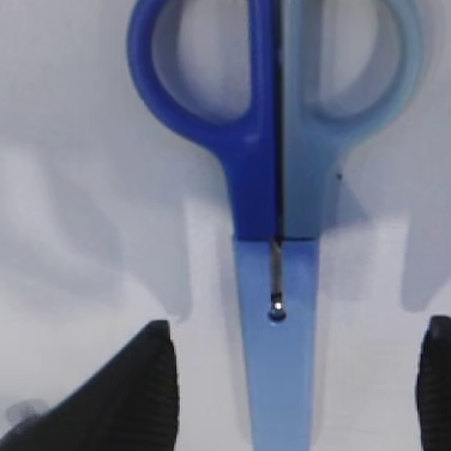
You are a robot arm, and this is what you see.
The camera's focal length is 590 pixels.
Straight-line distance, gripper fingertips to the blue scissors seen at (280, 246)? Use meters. 0.018 m
